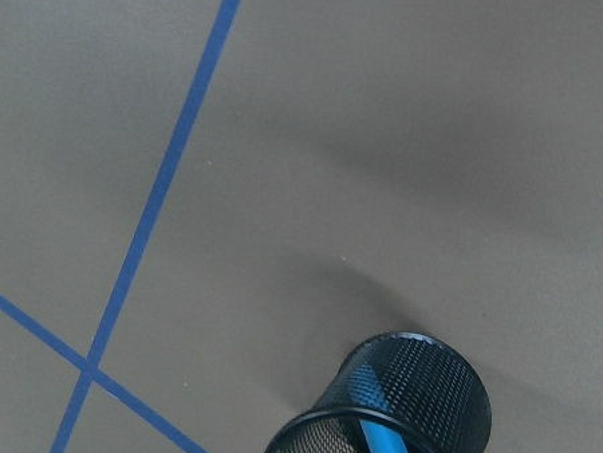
The distance between the camera and the spot at pixel (x=220, y=426) comes out to 38.2 centimeters.
In this photo, of the spot at pixel (x=102, y=111) and the spot at pixel (x=582, y=235), the one closer to the camera is the spot at pixel (x=582, y=235).
The distance from the spot at pixel (x=121, y=114) to the spot at pixel (x=582, y=235) is 26.3 centimeters.
